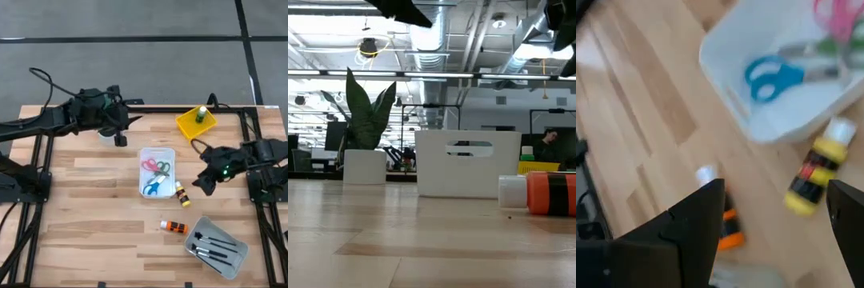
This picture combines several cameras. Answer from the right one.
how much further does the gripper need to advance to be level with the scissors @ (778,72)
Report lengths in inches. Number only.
8.8
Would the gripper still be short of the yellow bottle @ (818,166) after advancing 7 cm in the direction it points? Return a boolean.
true
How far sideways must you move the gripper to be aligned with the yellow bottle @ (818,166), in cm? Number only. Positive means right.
5.2
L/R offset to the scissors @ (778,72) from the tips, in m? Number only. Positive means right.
0.020
